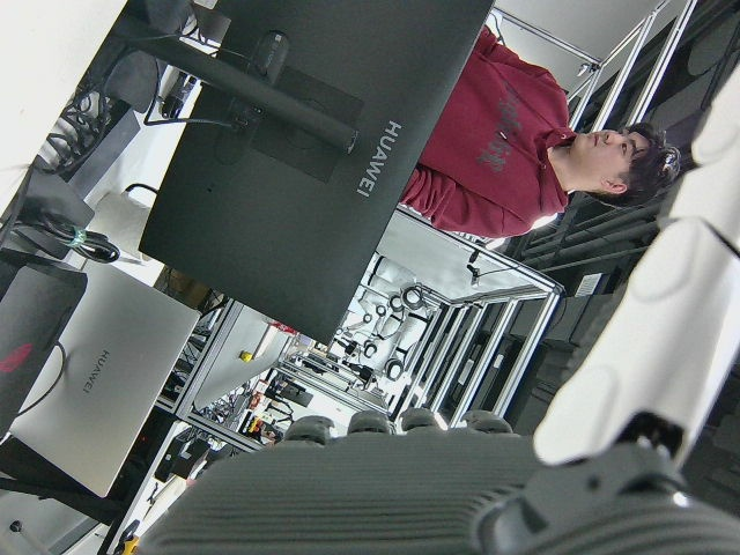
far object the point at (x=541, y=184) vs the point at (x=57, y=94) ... The point at (x=541, y=184)
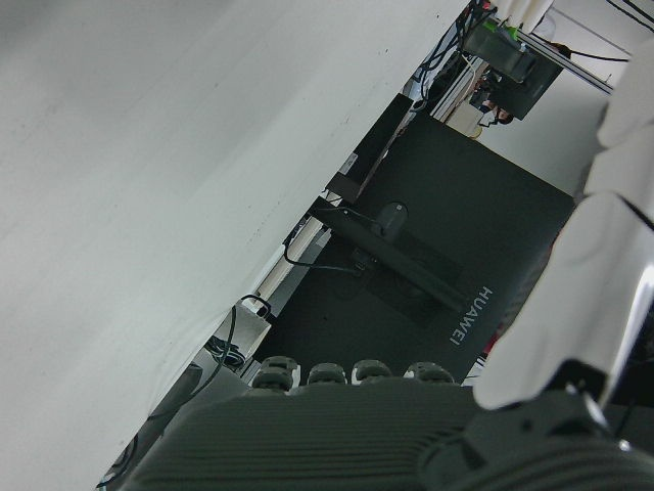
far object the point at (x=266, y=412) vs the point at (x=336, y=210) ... The point at (x=336, y=210)
